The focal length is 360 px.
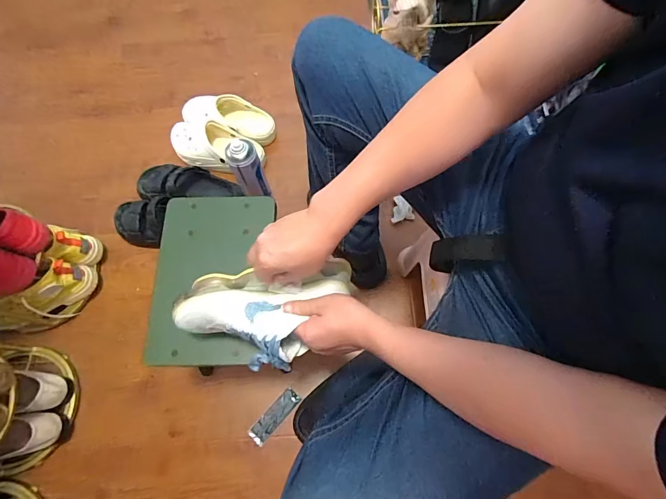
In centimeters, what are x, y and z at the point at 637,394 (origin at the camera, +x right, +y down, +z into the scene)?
(23.7, 11.3, 28.3)

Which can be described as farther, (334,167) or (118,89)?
(118,89)

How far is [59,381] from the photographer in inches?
29.92

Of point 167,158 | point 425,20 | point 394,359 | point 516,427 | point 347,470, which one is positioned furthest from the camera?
point 167,158

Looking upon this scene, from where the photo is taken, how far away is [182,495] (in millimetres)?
746

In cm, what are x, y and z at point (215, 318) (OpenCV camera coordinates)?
(-16.6, 9.8, 51.2)

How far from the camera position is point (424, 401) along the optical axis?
40.2 cm

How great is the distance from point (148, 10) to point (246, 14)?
0.32m

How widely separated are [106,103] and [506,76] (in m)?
1.18

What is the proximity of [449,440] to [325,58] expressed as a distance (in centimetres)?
50.4

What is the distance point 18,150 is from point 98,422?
0.77 m

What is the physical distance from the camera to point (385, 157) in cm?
38.5

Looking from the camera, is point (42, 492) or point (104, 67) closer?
point (42, 492)

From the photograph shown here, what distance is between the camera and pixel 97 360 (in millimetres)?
813

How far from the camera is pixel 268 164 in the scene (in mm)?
1003

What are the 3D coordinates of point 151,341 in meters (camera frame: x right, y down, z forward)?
(-0.295, 0.150, 0.590)

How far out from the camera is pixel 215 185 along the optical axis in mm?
934

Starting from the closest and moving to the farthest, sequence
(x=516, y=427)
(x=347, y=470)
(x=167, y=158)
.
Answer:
(x=516, y=427) → (x=347, y=470) → (x=167, y=158)

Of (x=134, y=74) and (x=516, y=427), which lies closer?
(x=516, y=427)

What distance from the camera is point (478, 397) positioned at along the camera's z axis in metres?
0.35

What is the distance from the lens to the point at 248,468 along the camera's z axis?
0.77m

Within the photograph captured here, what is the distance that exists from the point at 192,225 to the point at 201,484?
21.23 inches

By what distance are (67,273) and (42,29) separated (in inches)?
40.86
